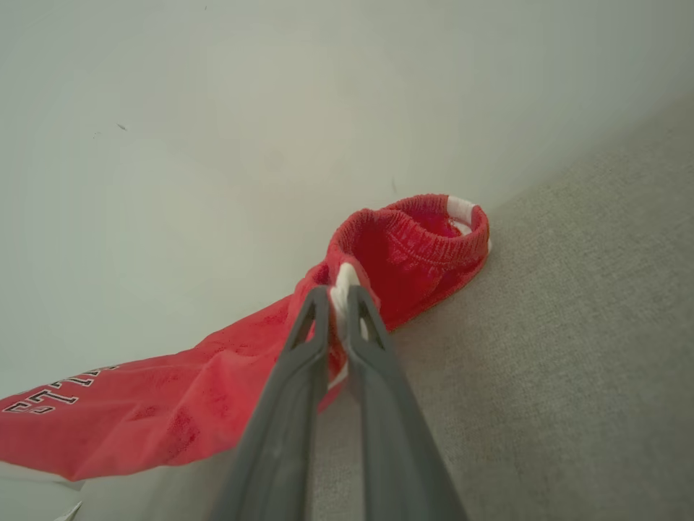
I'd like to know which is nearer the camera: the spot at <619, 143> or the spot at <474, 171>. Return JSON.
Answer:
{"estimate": "spot at <619, 143>"}
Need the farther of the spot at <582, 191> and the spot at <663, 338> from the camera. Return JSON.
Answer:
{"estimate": "spot at <582, 191>"}
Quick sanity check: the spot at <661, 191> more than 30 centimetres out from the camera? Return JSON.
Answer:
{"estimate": false}
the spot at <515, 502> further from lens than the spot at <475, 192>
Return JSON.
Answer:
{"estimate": false}
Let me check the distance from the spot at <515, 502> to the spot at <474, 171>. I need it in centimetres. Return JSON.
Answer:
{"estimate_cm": 31.4}
